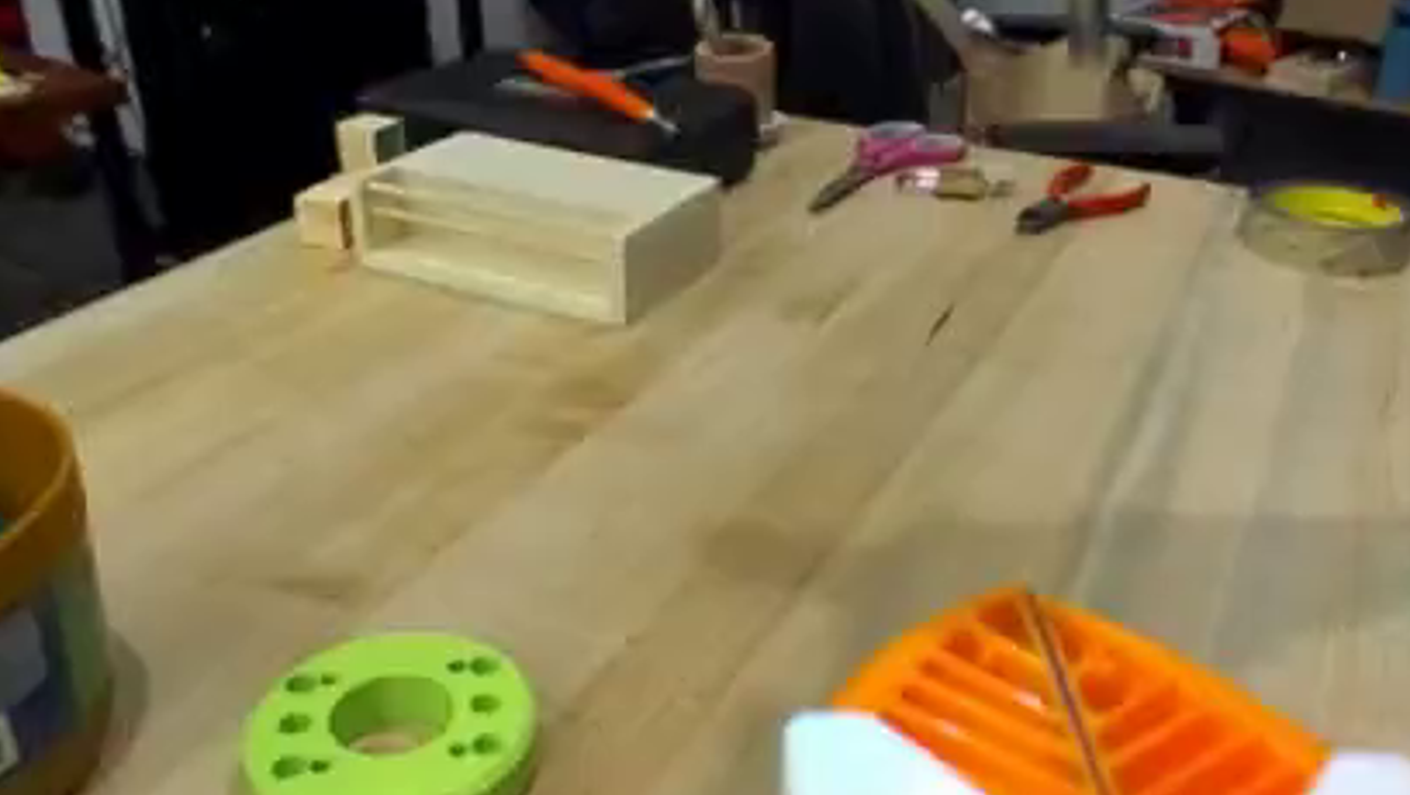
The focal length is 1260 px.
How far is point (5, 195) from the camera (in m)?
3.168
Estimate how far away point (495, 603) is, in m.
0.470
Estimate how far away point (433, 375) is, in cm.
62.9
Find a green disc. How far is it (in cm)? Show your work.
Location: (395, 727)
Edge pixels: (243, 746), (533, 746)
Apparent span = 533 - 243 = 290 px
Actual span: about 8.6 cm
Depth = focal length * actual span / apparent span = 1260 * 8.6 / 290 = 37.4 cm
